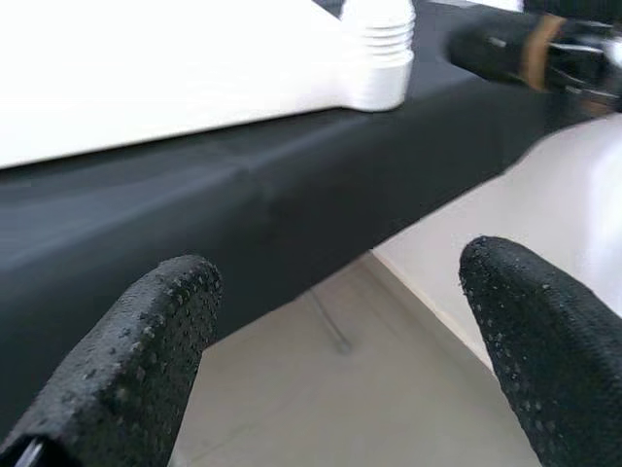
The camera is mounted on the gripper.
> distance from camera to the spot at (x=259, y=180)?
around 0.239 m
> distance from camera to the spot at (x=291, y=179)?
around 0.246 m
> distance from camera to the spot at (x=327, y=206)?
around 0.262 m
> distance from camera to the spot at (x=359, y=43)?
around 0.266 m
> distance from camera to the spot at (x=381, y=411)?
around 0.830 m
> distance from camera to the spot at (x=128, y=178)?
around 0.233 m
